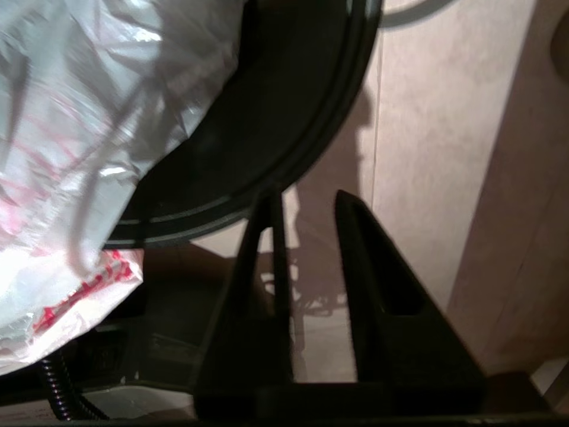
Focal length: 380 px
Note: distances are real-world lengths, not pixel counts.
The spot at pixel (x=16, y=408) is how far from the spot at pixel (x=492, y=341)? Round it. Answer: 86 cm
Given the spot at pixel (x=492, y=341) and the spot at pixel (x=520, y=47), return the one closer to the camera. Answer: The spot at pixel (x=520, y=47)
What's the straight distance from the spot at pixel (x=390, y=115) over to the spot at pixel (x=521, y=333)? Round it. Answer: 64 cm
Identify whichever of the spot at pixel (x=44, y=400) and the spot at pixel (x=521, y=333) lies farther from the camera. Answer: The spot at pixel (x=521, y=333)
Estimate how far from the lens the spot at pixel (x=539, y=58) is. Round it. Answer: 49 cm
